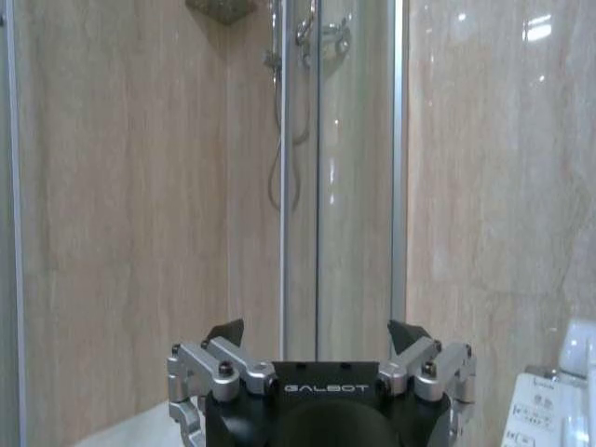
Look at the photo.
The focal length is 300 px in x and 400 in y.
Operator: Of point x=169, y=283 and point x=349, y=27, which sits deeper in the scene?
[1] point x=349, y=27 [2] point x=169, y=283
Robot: 2
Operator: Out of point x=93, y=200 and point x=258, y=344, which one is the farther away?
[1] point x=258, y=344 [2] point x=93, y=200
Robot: 1
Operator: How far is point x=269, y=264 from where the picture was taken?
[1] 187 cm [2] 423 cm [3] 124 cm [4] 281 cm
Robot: 3
